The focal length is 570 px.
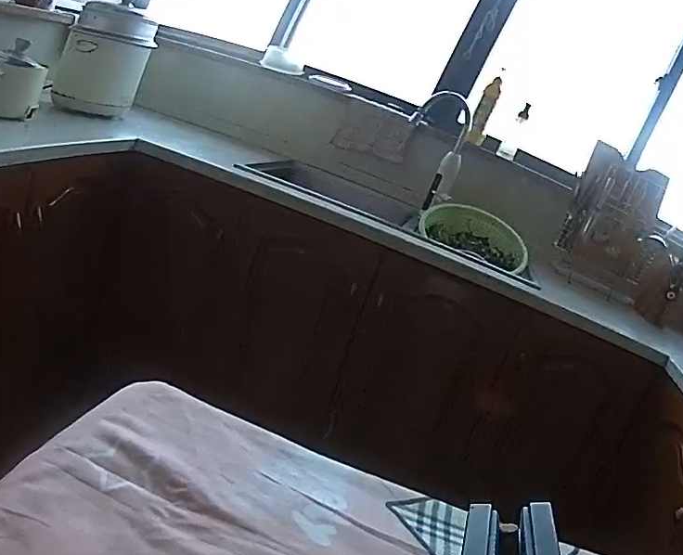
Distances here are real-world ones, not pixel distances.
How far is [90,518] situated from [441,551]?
0.833 ft

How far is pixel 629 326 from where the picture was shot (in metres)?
1.32

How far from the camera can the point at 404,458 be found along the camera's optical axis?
1.36 metres

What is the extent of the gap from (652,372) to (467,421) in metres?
0.46

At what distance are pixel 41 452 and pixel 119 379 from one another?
1.20m

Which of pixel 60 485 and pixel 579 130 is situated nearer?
pixel 60 485

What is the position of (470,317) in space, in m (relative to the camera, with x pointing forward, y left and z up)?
(1.256, -0.286, -0.089)

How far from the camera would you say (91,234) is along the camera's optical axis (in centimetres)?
135.6

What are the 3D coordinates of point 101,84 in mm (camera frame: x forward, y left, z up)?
(1406, 670, 527)

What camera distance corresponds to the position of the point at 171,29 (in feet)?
5.96

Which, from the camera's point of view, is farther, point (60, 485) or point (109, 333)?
point (109, 333)

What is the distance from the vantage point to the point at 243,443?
1.486 feet

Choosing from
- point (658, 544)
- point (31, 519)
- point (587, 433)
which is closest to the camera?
point (31, 519)

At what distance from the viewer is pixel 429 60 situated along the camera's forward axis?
5.571 feet

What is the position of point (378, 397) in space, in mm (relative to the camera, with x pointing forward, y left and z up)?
(1342, -84, -282)

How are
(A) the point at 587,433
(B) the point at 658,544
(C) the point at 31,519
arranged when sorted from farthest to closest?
(A) the point at 587,433, (B) the point at 658,544, (C) the point at 31,519

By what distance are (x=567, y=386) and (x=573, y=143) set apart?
781 millimetres

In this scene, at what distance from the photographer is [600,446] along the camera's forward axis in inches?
48.89

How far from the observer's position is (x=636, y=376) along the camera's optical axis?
1.19 metres

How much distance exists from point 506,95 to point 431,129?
250 mm

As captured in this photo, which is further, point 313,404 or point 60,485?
point 313,404

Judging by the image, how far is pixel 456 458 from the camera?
1.33 m

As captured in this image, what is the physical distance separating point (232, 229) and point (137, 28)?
63.8cm
